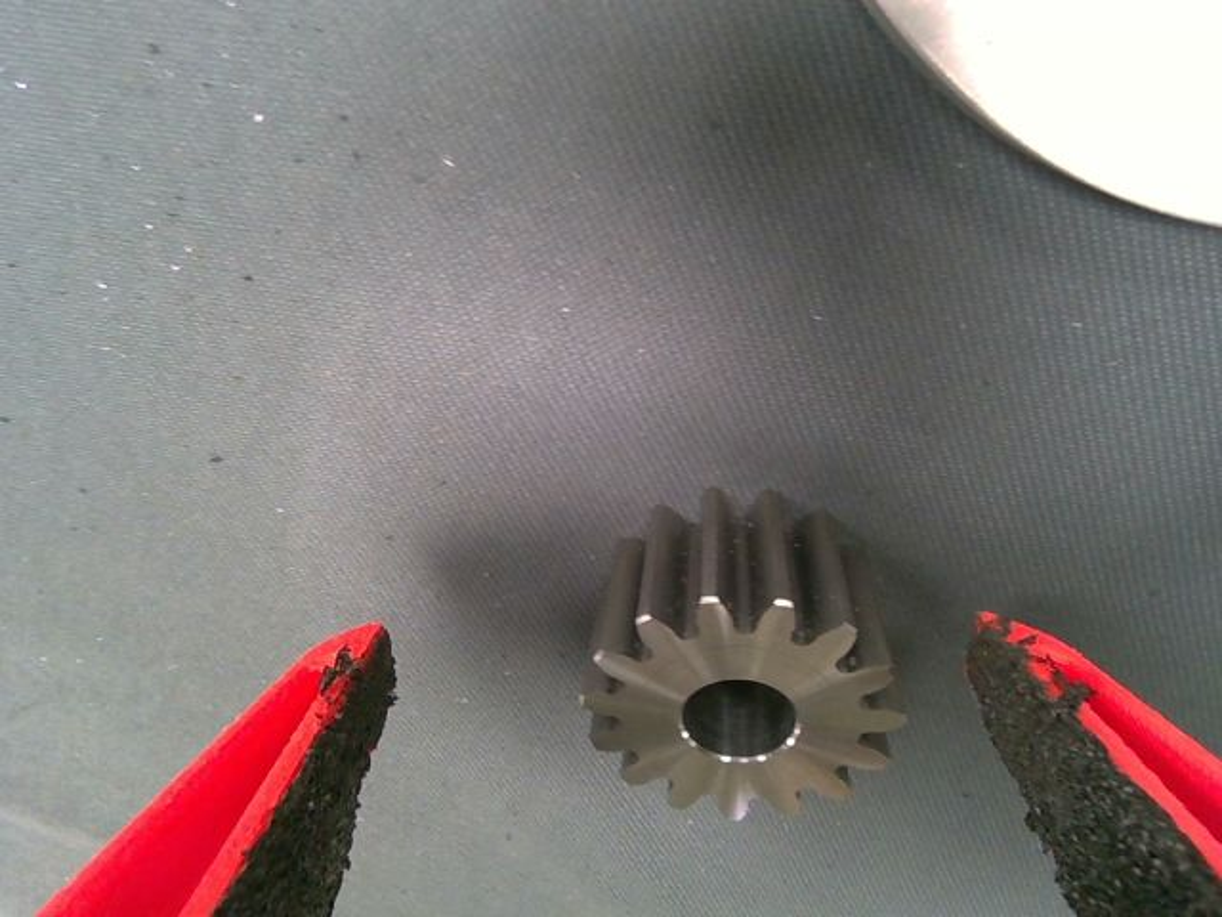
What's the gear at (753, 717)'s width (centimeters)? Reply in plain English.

A grasp on the gear at (753, 717) requires a jaw opening of about 3.9 cm.

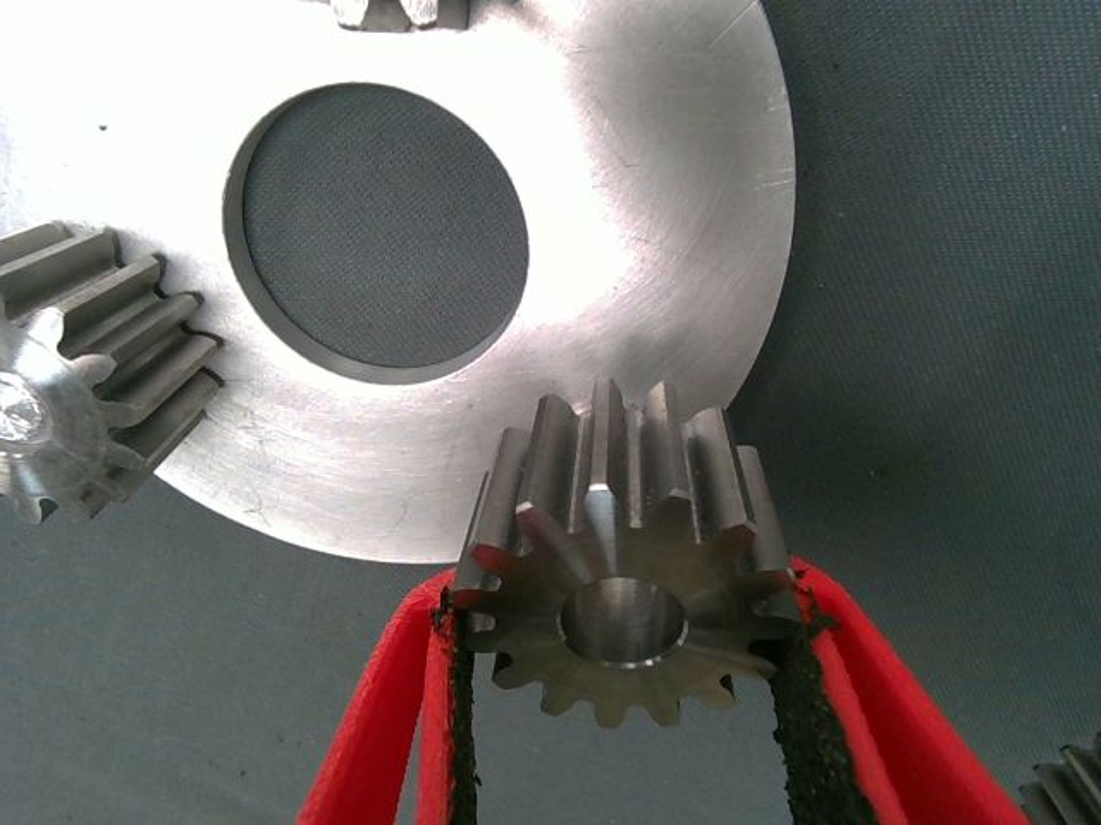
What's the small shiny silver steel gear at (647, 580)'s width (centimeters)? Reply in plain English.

A grasp on the small shiny silver steel gear at (647, 580) requires a jaw opening of about 4.0 cm.

